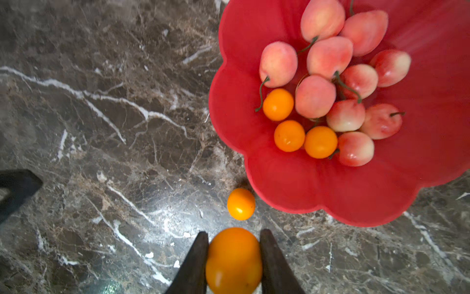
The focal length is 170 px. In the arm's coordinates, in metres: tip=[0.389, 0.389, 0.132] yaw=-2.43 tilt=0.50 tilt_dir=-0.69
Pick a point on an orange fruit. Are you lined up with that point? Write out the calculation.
Orange fruit: at (233, 260)
Where the gripper would land: (235, 240)
Error right in the picture ≈ 0.001 m
Error up in the picture ≈ 0.000 m
Picture right, in the arm's axes = (cos(yaw), sin(yaw)) = (cos(-2.43), sin(-2.43)) = (-0.757, -0.653)
Picture up, in the arm's axes = (-sin(yaw), cos(yaw)) = (0.653, -0.757)
Move = error right × picture right + error up × picture up = 0.001 × (-0.757, -0.653) + 0.000 × (0.653, -0.757) = (-0.001, -0.001) m
New position = tip + move = (0.389, 0.389) + (-0.001, -0.001) = (0.388, 0.388) m
Distance to move = √((-0.001)² + (-0.001)²) = 0.001 m
Lined up (within 0.02 m)? 0.001 < 0.02, so yes
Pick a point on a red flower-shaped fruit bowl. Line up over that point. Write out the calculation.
Red flower-shaped fruit bowl: at (292, 183)
Where the gripper would land: (235, 240)
Error right in the picture ≈ 0.054 m
Error up in the picture ≈ 0.017 m
Picture right, in the arm's axes = (cos(yaw), sin(yaw)) = (cos(-2.43), sin(-2.43)) = (-0.757, -0.653)
Picture up, in the arm's axes = (-sin(yaw), cos(yaw)) = (0.653, -0.757)
Move = error right × picture right + error up × picture up = 0.054 × (-0.757, -0.653) + 0.017 × (0.653, -0.757) = (-0.030, -0.048) m
New position = tip + move = (0.389, 0.389) + (-0.030, -0.048) = (0.359, 0.341) m
Distance to move = √((-0.030)² + (-0.048)²) = 0.057 m
Lined up before the move (within 0.02 m)? 0.057 ≥ 0.02, so no
